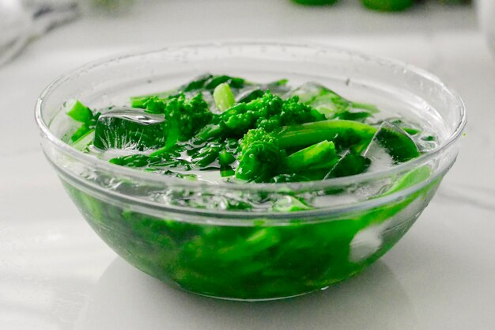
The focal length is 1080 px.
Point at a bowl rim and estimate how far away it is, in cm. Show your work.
Position in the image: (247, 185)
Edge pixels: (35, 115), (465, 122)
Apparent size = sqrt((465 - 35)^2 + (122 - 115)^2) = 430 px
Actual size: about 21.9 cm
Depth = focal length * actual size / apparent size = 1080 * 21.9 / 430 = 55.0 cm
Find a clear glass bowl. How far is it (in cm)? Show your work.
Position in the image: (257, 235)
Edge pixels: (61, 178), (453, 162)
Apparent size = sqrt((453 - 61)^2 + (178 - 162)^2) = 392 px
Actual size: about 20.3 cm
Depth = focal length * actual size / apparent size = 1080 * 20.3 / 392 = 55.9 cm
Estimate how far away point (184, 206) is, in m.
0.527
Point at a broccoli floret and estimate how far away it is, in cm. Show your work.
Position in the image: (262, 115)
Edge pixels: (200, 134), (317, 111)
Apparent size = sqrt((317 - 200)^2 + (134 - 111)^2) = 119 px
Actual size: about 6.9 cm
Depth = focal length * actual size / apparent size = 1080 * 6.9 / 119 = 62.6 cm
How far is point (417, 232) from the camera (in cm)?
67.5
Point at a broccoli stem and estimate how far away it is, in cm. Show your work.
Position in the image: (328, 134)
Edge pixels: (275, 135), (375, 132)
Apparent size = sqrt((375 - 275)^2 + (135 - 132)^2) = 100 px
Actual size: about 5.7 cm
Depth = focal length * actual size / apparent size = 1080 * 5.7 / 100 = 61.6 cm
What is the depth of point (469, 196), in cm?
72.3
